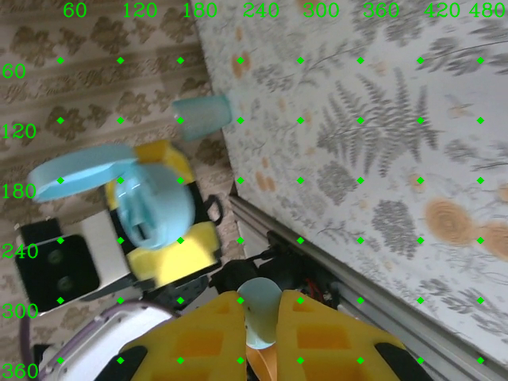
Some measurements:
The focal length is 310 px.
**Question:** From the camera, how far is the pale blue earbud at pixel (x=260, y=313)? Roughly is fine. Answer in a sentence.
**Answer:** In camera coordinates, the pale blue earbud at pixel (x=260, y=313) has a depth of 8 cm.

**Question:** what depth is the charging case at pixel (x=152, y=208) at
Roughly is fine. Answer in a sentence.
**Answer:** Relative to the camera, the charging case at pixel (x=152, y=208) sits at a depth of 13 cm.

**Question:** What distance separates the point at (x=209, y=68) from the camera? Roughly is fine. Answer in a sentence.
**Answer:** Along the camera's viewing axis, the point at (x=209, y=68) is 62 cm out.

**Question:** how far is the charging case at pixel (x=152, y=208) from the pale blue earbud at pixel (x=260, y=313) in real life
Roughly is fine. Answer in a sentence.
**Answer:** The straight-line distance between the pale blue earbud at pixel (x=260, y=313) and the charging case at pixel (x=152, y=208) is 7 cm.

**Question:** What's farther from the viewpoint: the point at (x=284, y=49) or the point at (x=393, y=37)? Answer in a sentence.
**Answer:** From the camera's viewpoint, the farther of the point at (x=284, y=49) and the point at (x=393, y=37) is the point at (x=284, y=49).

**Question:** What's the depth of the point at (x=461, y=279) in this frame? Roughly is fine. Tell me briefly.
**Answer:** The camera depth at the point at (x=461, y=279) is 26 cm.

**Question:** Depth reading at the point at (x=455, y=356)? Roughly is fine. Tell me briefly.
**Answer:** The point at (x=455, y=356) sits 29 cm from the camera.

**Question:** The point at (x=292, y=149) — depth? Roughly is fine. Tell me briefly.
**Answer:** The camera depth at the point at (x=292, y=149) is 44 cm.

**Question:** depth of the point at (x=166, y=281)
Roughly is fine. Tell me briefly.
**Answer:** The depth of the point at (x=166, y=281) is 17 cm.

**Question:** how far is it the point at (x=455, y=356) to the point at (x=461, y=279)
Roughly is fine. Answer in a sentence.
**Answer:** Measured point to point, the point at (x=455, y=356) and the point at (x=461, y=279) are 9 cm apart.

